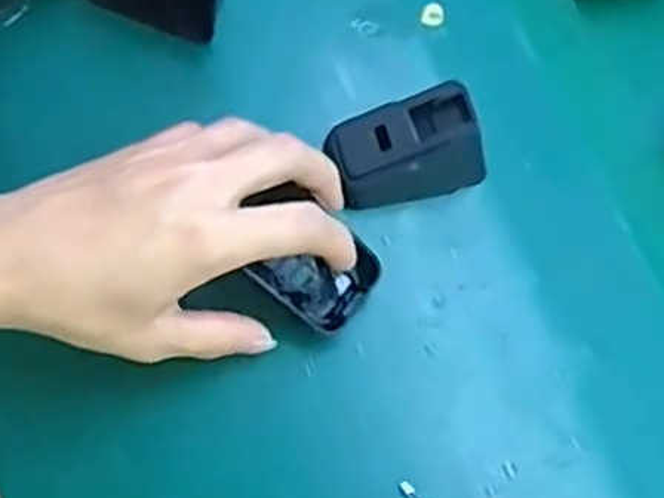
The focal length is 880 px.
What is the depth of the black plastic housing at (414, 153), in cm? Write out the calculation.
Edge pixels: (341, 178), (479, 125)
True span ≈ 6.5 cm
Span in the image = √((479 - 341)² + (178 - 125)²) = 148 px
Depth = focal length × true span / span in the image = 880 × 6.5 / 148 = 38.6 cm
